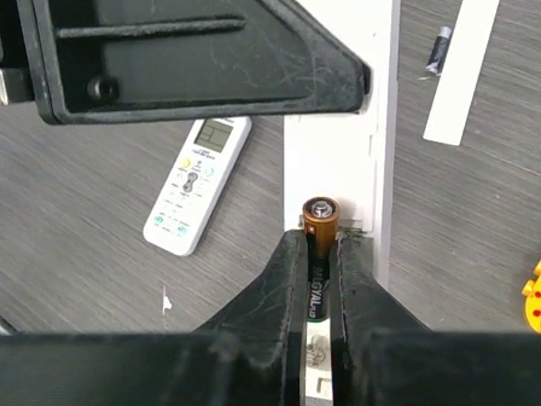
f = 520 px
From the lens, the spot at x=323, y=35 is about 5.1in away.
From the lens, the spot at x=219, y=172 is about 17.5in away.
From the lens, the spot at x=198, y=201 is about 17.5in away.
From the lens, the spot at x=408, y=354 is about 1.3in away.
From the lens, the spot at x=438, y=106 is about 15.9in away.
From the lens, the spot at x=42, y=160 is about 21.8in away.
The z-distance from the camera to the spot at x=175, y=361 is 1.4in.
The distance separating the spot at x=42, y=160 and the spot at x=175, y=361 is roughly 22.3in.
